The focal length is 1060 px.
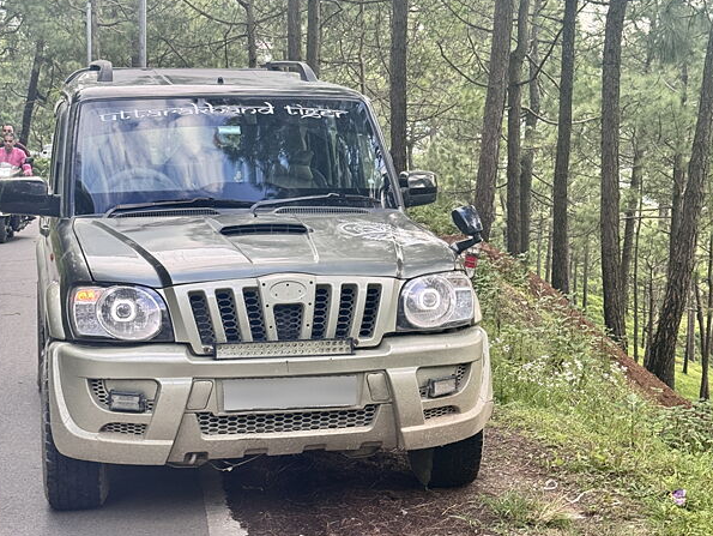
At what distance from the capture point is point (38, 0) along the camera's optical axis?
133 ft

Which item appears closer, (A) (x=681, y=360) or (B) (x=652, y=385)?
(B) (x=652, y=385)

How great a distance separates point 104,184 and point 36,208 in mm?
406

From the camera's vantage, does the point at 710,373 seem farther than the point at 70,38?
Yes

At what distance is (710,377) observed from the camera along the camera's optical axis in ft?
178

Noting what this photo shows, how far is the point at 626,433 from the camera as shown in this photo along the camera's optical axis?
22.6ft

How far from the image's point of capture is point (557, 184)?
74.9 feet

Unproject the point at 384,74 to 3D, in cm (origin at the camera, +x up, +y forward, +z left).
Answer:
(711, 3918, -101)

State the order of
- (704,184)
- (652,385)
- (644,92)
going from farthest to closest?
(644,92) > (704,184) > (652,385)

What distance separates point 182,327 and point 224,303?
0.22 m

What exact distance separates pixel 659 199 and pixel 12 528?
36183 mm

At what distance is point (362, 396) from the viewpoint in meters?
4.98

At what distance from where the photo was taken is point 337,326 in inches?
196

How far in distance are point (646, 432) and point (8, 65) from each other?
258 feet

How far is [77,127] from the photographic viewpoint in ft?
20.7

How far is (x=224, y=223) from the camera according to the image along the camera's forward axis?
5.65 m

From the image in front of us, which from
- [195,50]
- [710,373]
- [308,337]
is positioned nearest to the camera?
[308,337]

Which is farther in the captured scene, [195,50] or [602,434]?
[195,50]

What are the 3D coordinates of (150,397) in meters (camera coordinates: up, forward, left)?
(-0.59, 4.82, 0.94)

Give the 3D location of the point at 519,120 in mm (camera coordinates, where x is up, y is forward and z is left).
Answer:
(3951, 28550, -4368)

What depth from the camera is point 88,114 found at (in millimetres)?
6365

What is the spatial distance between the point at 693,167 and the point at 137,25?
88.2 feet

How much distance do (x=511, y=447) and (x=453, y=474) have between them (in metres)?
1.02
